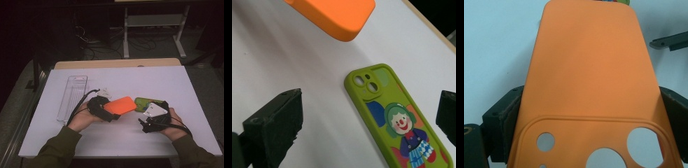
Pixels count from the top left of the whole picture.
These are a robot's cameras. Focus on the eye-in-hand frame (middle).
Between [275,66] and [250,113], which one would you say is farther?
[275,66]

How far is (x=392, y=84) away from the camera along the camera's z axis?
195 mm

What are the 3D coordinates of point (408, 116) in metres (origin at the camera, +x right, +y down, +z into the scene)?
(0.078, 0.039, 0.178)

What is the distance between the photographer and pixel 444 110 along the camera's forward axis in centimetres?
8.1

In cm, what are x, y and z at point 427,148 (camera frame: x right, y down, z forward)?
(9.3, 7.3, 16.4)

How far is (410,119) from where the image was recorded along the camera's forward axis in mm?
177

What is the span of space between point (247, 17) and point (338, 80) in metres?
0.126

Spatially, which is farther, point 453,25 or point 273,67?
point 453,25

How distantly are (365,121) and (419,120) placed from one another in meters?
0.073

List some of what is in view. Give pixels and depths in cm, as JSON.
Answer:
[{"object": "green phone case", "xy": [398, 118], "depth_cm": 17.1}, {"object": "orange phone case", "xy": [335, 13], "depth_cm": 9.8}]

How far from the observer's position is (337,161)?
0.447 ft

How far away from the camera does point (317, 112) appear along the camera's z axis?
0.153 meters

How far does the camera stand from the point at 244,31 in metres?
0.169

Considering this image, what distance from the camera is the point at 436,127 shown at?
198mm

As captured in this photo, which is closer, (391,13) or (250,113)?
(250,113)

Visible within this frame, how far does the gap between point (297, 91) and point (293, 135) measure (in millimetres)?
21

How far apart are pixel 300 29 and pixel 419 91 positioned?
0.622 ft

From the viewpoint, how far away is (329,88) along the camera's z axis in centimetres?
17.1
